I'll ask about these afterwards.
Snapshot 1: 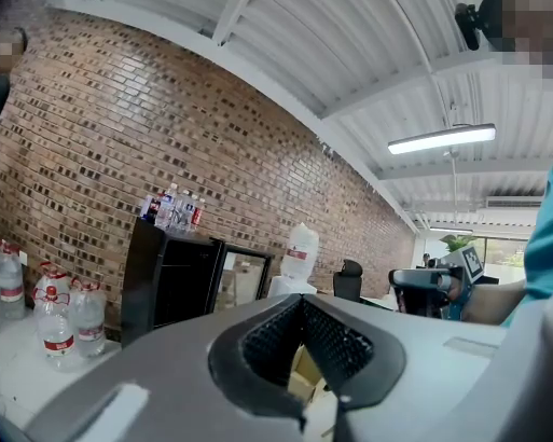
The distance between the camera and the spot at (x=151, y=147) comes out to 1.124 m.
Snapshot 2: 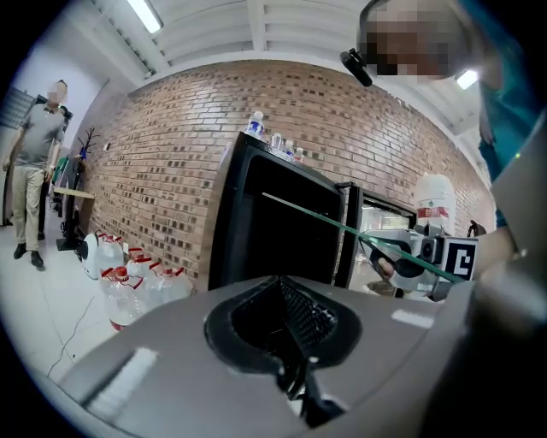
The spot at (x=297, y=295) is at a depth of 0.081 m.
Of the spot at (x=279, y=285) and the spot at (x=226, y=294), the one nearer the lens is the spot at (x=226, y=294).
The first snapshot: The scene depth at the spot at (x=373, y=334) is 0.053 m.
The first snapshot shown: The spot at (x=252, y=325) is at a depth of 0.071 m.
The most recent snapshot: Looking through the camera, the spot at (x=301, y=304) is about 0.077 m away.
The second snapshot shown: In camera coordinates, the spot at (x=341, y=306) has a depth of 0.058 m.
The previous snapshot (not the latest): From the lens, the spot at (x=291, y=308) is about 0.096 m away.
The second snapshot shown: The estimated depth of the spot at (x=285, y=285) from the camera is 0.093 m.
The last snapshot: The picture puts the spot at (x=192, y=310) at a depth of 0.050 m.
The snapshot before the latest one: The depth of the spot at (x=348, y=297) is 1.439 m.
